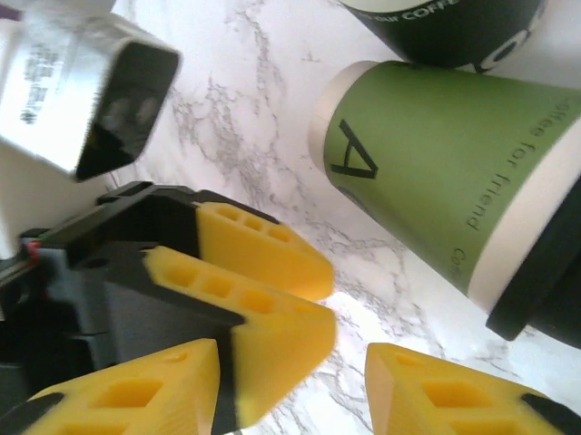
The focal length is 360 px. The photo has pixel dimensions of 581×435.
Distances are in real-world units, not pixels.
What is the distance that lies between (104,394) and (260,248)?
86mm

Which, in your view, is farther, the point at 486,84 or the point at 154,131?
the point at 154,131

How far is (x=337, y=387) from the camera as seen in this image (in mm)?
214

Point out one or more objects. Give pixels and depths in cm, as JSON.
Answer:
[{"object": "black lid", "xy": [536, 272], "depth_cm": 8.7}]

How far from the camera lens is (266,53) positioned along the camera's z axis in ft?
0.857

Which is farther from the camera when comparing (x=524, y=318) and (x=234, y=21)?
(x=234, y=21)

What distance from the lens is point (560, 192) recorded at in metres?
0.085

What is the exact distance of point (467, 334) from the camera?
17.6 cm

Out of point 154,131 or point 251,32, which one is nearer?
point 251,32

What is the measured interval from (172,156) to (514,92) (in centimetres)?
27.2

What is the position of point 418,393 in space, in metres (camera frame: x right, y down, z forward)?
(0.023, 0.031, 0.064)

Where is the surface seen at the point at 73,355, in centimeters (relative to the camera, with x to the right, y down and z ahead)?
(-6.4, 4.0, 10.5)

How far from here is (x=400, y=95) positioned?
132mm

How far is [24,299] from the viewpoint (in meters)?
0.098

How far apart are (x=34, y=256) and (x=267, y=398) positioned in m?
0.079

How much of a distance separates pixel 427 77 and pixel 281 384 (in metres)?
0.118

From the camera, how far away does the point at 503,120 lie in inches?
4.04

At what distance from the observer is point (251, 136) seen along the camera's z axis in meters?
0.265
